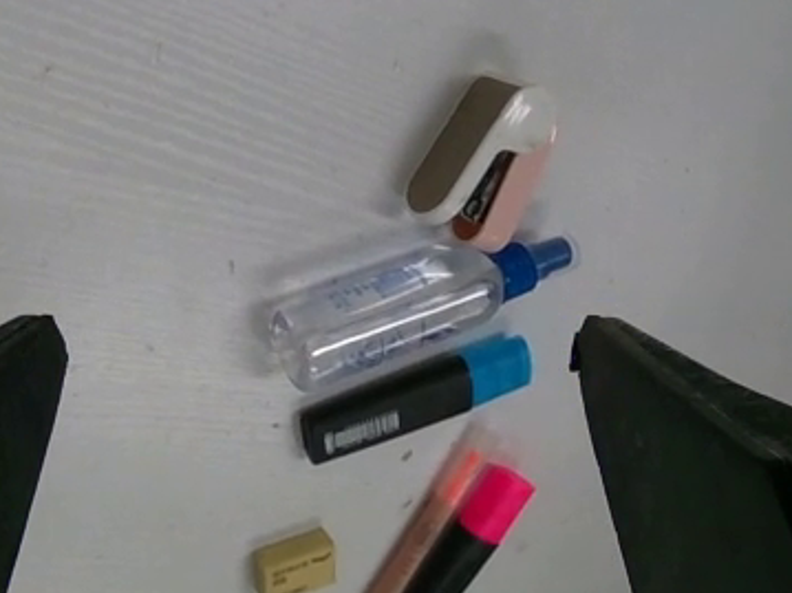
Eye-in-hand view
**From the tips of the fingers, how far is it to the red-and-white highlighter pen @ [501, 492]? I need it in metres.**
0.28 meters

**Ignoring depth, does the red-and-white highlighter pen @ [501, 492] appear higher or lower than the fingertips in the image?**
lower

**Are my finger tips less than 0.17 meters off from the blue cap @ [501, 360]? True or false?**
false

